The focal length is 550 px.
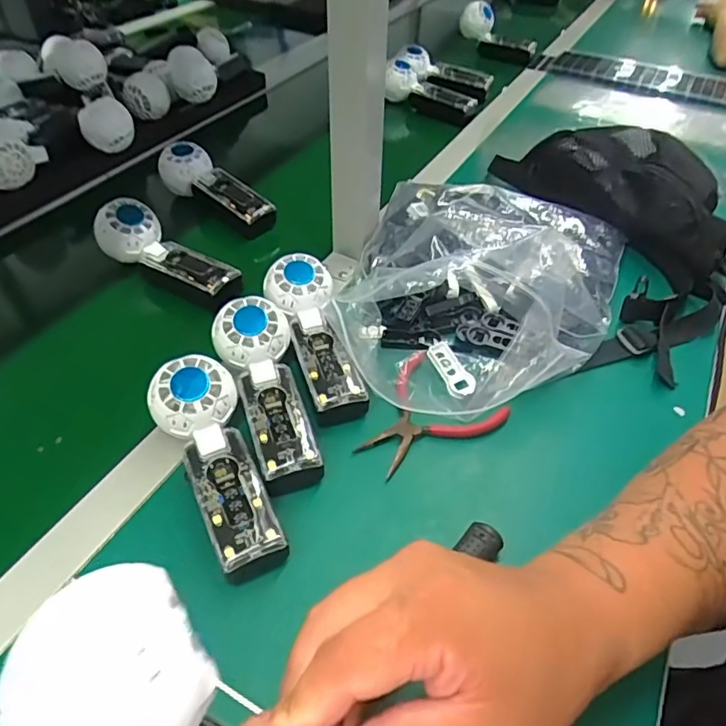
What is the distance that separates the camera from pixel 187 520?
384 millimetres

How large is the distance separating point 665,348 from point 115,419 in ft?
1.84

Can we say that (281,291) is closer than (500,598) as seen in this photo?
No

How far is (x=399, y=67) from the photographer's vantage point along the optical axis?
0.91m

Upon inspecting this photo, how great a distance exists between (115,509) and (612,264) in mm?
528

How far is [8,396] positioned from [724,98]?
1160 mm

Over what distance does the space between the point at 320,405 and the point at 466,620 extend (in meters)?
0.24

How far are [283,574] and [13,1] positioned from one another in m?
1.20

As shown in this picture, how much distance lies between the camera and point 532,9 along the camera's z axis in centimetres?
137.4

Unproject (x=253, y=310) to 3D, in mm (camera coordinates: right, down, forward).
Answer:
(-91, -44, 458)

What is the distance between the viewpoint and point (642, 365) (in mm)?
505

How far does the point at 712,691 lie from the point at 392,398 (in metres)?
0.27

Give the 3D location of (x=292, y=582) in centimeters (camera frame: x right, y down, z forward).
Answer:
(-4.7, 14.5, 36.1)

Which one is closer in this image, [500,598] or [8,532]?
[500,598]

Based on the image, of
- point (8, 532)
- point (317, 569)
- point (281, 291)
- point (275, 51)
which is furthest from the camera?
point (275, 51)

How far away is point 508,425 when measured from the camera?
1.468ft

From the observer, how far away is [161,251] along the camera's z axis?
0.57m

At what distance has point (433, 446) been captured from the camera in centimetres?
43.5

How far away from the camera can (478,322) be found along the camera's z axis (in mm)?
519

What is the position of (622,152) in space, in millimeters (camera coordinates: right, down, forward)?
(296, -241, 640)

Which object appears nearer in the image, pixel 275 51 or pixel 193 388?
pixel 193 388

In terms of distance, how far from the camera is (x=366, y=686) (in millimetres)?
199

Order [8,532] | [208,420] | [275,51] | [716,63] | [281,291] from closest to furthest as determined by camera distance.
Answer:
1. [208,420]
2. [281,291]
3. [8,532]
4. [716,63]
5. [275,51]
